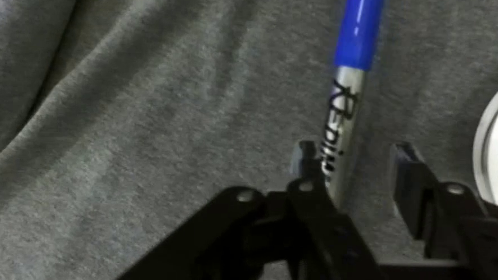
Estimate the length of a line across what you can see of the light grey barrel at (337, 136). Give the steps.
True span ≈ 1.4 cm
Edge pixels: (323, 134), (352, 138)
Span in the image = √((352 − 323)² + (138 − 134)²) = 29 px
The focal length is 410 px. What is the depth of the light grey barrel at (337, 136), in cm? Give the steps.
Depth = focal length × true span / span in the image = 410 × 1.4 / 29 = 19.8 cm
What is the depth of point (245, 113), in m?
0.23
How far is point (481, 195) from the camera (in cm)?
19.2
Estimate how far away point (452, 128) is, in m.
0.20
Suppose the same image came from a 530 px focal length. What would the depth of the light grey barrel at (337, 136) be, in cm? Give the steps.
Depth = focal length × true span / span in the image = 530 × 1.4 / 29 = 25.6 cm
